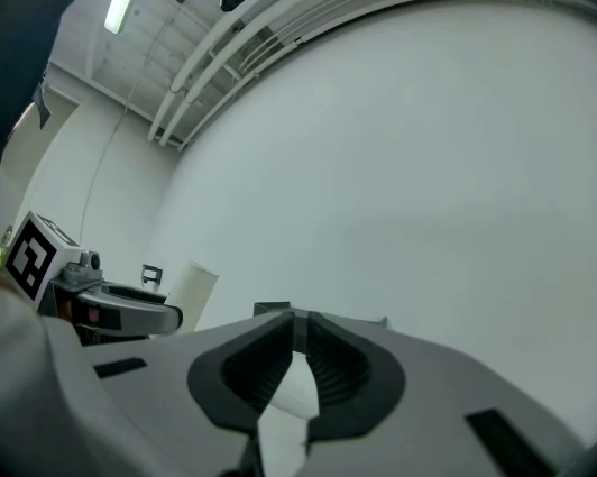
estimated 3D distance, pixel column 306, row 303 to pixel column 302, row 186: 10 inches
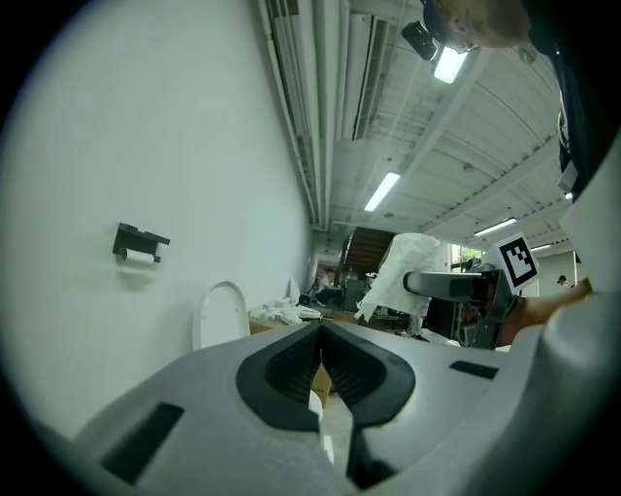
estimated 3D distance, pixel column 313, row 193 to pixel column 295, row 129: 54 inches
